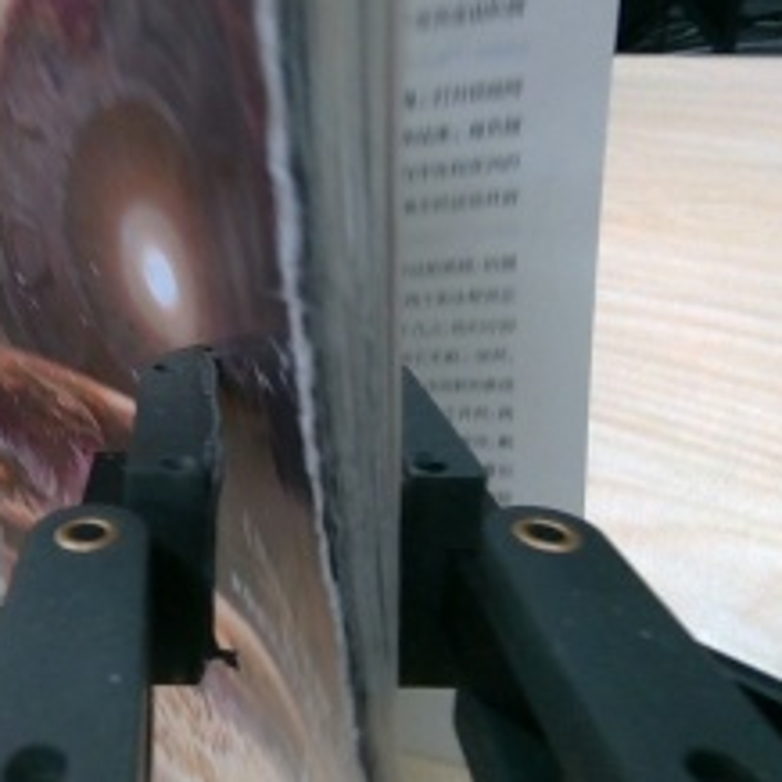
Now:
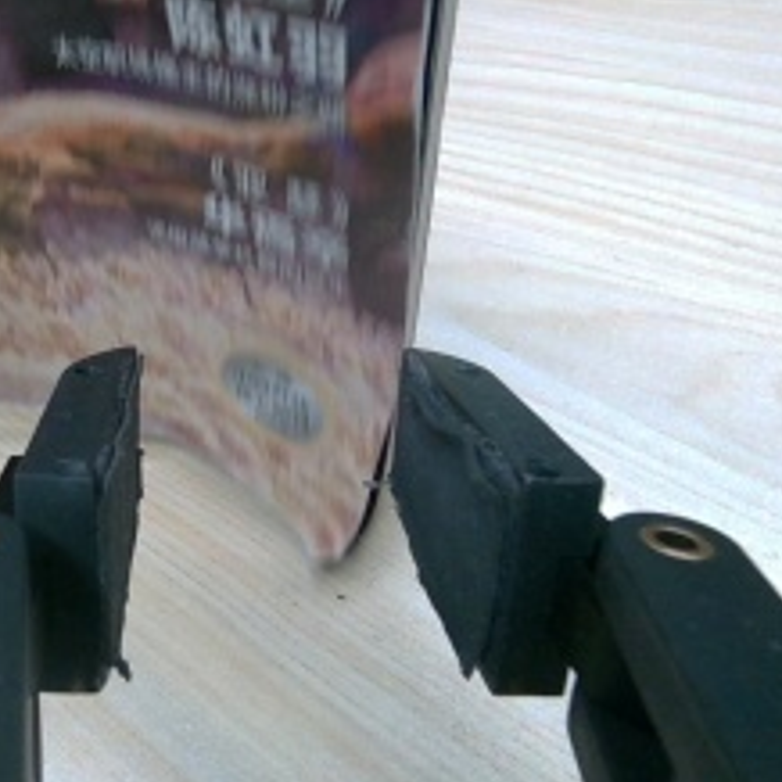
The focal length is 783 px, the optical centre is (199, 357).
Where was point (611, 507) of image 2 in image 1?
hidden
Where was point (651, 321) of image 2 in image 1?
[713, 534]
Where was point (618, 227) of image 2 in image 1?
[677, 442]
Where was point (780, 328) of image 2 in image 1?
out of view
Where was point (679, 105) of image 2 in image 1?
[725, 324]
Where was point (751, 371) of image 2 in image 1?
out of view
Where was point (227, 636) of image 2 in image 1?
out of view
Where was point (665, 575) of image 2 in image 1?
on the gripper
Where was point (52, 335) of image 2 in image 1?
hidden
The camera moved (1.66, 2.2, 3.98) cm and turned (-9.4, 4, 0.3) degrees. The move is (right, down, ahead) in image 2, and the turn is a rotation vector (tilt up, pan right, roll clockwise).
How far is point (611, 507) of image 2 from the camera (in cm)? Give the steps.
In image 1: hidden, so can't triangulate
Depth ≈ 17.0 cm
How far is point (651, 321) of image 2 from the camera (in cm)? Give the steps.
In image 1: (713, 534)
Lens distortion: small
Corrected for the turn = (713, 534) rotated by (9.4, -4, -0.3) degrees = (628, 396)
Parallax in y = 396 − 321 = 75 px
Pixels from centre = 396 − 357 = 39 px
Depth = (focal length × move down − pixels from centre × move ahead) ÷ parallax = (783 × 2.2 − 39 × 3.98) ÷ 75 = (1722.6 − 155.22) ÷ 75 = 1567.38 ÷ 75 = 20.9 cm
